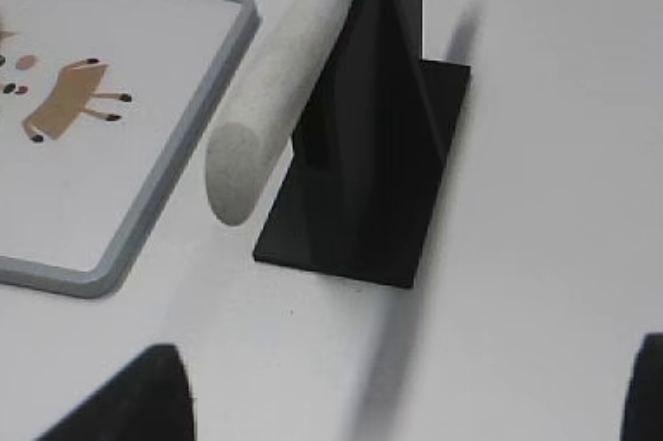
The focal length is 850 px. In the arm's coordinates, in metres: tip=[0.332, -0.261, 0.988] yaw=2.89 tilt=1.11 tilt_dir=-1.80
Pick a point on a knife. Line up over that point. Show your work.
Knife: pixel (267, 104)
Going straight down, the gripper lands: below the picture
Error right in the picture ≈ -0.044 m
Error up in the picture ≈ 0.136 m
Picture right, in the arm's axes = (cos(yaw), sin(yaw)) = (cos(2.89), sin(2.89)) = (-0.969, 0.249)
Picture up, in the arm's axes = (-sin(yaw), cos(yaw)) = (-0.249, -0.969)
Move = error right × picture right + error up × picture up = -0.044 × (-0.969, 0.249) + 0.136 × (-0.249, -0.969) = (0.009, -0.143) m
New position = tip + move = (0.332, -0.261) + (0.009, -0.143) = (0.341, -0.404) m
Length of the move = √(0.009² + (-0.143)²) = 0.143 m
Lined up to begin with (within 0.02 m)? 0.143 ≥ 0.02, so no
